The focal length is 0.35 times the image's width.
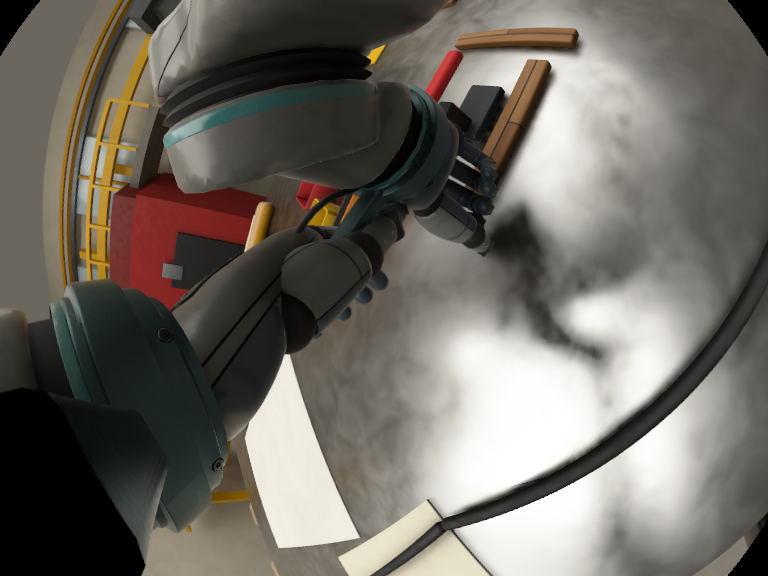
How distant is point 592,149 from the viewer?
164 millimetres

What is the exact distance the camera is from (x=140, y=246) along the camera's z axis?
5.382 ft

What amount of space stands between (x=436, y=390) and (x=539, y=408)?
4.44 inches

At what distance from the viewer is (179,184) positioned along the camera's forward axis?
63 millimetres

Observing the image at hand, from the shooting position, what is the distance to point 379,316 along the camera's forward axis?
14.06 inches

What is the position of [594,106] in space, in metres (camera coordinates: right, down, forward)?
(0.197, -0.170, 0.157)

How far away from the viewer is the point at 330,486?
390mm

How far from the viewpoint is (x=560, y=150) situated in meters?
0.189

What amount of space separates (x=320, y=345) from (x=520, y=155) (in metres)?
0.427

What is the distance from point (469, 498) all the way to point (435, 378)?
13.9 cm

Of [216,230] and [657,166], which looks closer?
[657,166]

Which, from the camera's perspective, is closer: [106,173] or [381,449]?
[381,449]

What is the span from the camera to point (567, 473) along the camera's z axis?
13.1 centimetres

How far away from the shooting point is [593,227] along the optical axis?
0.167m

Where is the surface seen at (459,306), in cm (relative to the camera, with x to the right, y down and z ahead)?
(7.6, 1.9, 26.3)

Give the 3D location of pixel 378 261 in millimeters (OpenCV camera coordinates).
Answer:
(-2, -11, 113)

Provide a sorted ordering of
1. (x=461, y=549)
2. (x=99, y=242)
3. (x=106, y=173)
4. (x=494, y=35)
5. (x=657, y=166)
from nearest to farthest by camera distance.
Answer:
(x=657, y=166) < (x=461, y=549) < (x=494, y=35) < (x=106, y=173) < (x=99, y=242)

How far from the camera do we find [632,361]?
13.1 cm

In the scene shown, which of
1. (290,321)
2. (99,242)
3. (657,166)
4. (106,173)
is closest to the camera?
(290,321)

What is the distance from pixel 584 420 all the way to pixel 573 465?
3.7 cm

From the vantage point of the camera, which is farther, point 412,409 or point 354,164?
point 412,409

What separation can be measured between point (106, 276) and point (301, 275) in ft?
13.308

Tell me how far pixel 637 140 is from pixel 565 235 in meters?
0.116
